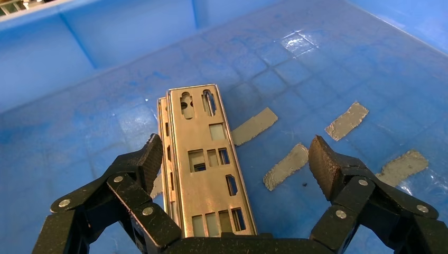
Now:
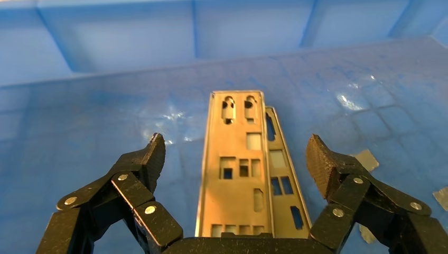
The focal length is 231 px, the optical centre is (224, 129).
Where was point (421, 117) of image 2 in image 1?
[313, 64]
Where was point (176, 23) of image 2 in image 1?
[53, 38]
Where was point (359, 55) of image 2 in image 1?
[255, 21]
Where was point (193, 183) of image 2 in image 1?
hidden
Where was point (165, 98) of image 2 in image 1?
[69, 115]
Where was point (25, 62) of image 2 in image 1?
out of view
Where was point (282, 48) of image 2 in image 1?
[179, 34]
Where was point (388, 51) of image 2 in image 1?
[281, 10]
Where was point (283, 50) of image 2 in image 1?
[181, 35]
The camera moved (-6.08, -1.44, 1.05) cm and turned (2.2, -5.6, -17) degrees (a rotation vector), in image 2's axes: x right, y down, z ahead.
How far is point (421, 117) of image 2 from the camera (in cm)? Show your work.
Match in image 1: (313, 64)
Lens distortion: small
Without the rotation = (313, 64) rotated by (-2.2, 5.6, 17) degrees = (354, 104)
Parallax in x = 354 − 421 = -67 px
Pixels from centre = 354 − 224 = 130 px
Depth = (focal length × move right − pixels from centre × move ahead) / parallax = (231 × (-6.08) − 130 × 1.05) / (-67) = (-1404.48 − 136.5) / (-67) = -1540.98 / (-67) = 23.0 cm
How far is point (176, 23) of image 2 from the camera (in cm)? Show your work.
Match in image 1: (53, 38)
Lens distortion: small
Without the rotation = (53, 38) rotated by (-2.2, 5.6, 17) degrees = (117, 14)
Parallax in x = 117 − 176 = -59 px
Pixels from centre = 117 − 224 = -107 px
Depth = (focal length × move right − pixels from centre × move ahead) / parallax = (231 × (-6.08) − (-107) × 1.05) / (-59) = (-1404.48 − (-112.35)) / (-59) = -1292.13 / (-59) = 21.9 cm
